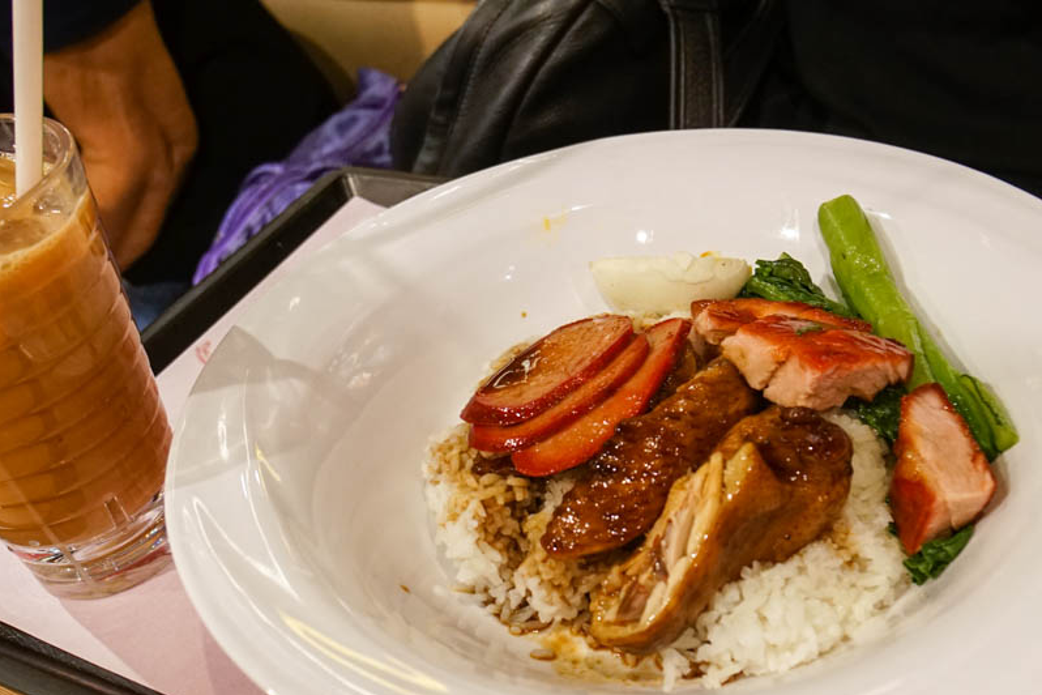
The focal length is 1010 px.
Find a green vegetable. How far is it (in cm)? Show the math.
Location: (905, 325)
Edge pixels: (820, 205), (1002, 451)
Size in the image = √((1002 − 820)² + (451 − 205)²) = 306 px
Real size ≈ 9.5 cm
Distance from the camera = focal length × real size ÷ size in the image = 1010 × 9.5 ÷ 306 = 31.4 cm
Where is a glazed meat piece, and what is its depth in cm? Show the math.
Location: (727, 524)
Edge pixels: (599, 640), (837, 427)
Size in the image = √((837 − 599)² + (640 − 427)²) = 319 px
Real size ≈ 8.5 cm
Distance from the camera = focal length × real size ÷ size in the image = 1010 × 8.5 ÷ 319 = 26.9 cm
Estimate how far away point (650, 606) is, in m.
0.26
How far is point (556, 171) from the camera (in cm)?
37.5
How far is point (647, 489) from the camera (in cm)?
29.1
